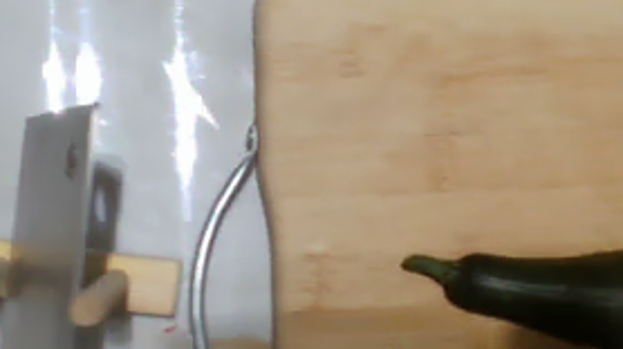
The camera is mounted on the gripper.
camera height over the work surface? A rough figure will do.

About 37 cm.

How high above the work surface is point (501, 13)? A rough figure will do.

About 2 cm.

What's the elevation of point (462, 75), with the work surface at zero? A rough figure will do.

About 2 cm.

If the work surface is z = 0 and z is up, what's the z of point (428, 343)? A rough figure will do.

About 2 cm.

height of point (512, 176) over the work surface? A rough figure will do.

About 2 cm.

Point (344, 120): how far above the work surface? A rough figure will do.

About 2 cm.

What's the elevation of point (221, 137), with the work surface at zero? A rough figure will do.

About 0 cm.

